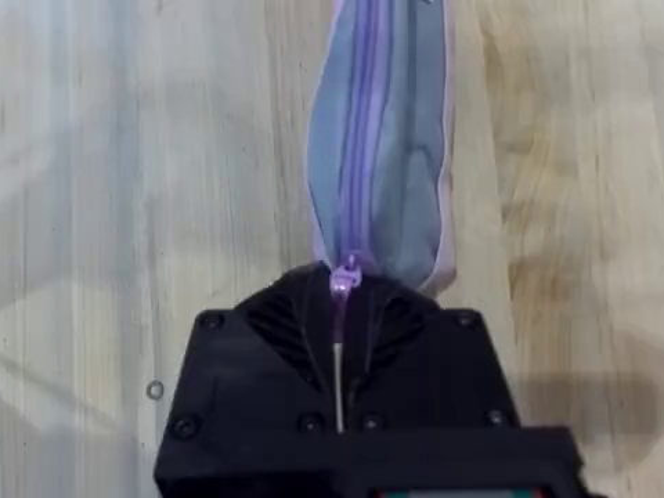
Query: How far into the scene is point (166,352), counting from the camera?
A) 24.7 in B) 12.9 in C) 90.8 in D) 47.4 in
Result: B)
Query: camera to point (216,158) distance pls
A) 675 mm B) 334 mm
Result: B)
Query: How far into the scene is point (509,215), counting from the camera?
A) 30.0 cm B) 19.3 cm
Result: A)
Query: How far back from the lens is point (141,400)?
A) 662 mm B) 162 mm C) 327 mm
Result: C)
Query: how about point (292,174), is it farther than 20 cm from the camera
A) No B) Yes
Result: B)
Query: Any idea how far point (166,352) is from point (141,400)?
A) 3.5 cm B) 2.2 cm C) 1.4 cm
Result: A)
